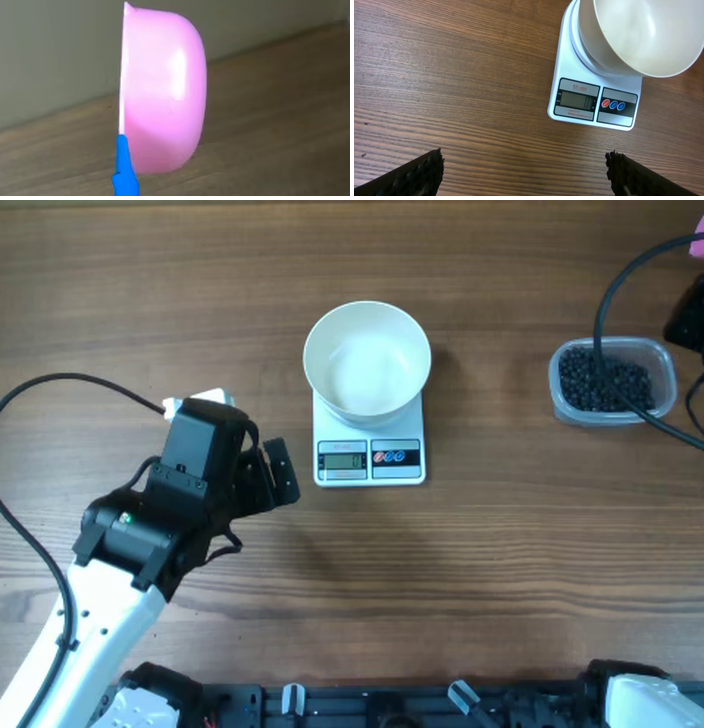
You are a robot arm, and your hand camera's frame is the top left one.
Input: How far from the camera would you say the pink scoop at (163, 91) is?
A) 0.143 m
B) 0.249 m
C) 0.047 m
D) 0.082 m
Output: A
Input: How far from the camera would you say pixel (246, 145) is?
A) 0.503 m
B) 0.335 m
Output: A
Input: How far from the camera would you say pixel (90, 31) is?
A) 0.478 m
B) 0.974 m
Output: A
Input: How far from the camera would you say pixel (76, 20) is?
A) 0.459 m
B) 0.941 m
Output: A
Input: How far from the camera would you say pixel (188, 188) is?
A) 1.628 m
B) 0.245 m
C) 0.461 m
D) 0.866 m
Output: C
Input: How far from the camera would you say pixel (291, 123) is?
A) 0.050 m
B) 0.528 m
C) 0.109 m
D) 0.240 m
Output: B
